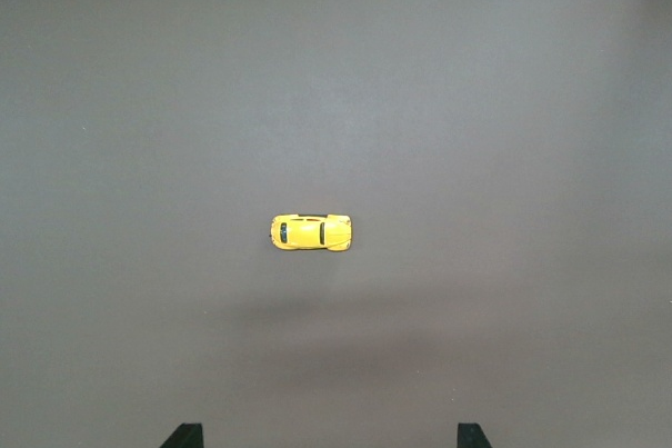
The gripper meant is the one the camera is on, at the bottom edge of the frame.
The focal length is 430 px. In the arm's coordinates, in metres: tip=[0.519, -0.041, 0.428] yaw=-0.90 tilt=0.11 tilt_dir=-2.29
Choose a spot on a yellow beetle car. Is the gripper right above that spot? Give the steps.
Yellow beetle car: pixel (294, 231)
Where the gripper would land: (344, 250)
Offset right in the image ~ -0.062 m
Offset up in the image ~ 0.031 m
Image right, in the arm's axes = (cos(yaw), sin(yaw)) = (cos(-0.90), sin(-0.90)) = (0.622, -0.783)
Image up, in the arm's axes = (-sin(yaw), cos(yaw)) = (0.783, 0.622)
Move = offset right * image right + offset up * image up = -0.062 * (0.622, -0.783) + 0.031 * (0.783, 0.622) = (-0.014, 0.068) m
New position = tip + move = (0.519, -0.041) + (-0.014, 0.068) = (0.505, 0.027) m
Length of the move = sqrt((-0.014)**2 + 0.068**2) = 0.069 m
Lined up (within 0.02 m)? 0.069 >= 0.02, so no
